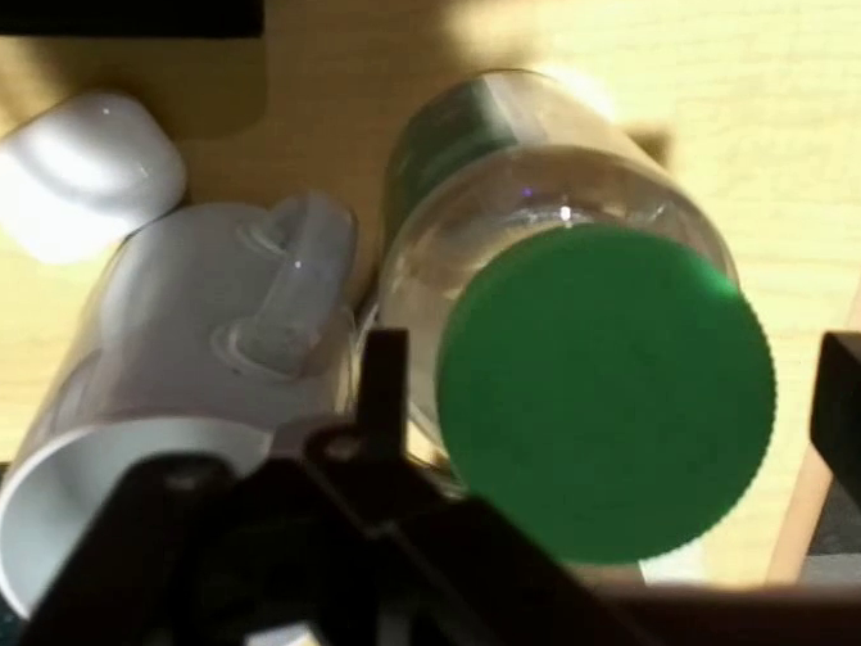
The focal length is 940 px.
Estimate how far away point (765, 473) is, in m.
0.410
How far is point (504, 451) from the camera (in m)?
0.155
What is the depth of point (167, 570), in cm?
9.6
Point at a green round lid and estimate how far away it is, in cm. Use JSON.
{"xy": [603, 362], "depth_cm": 15.3}
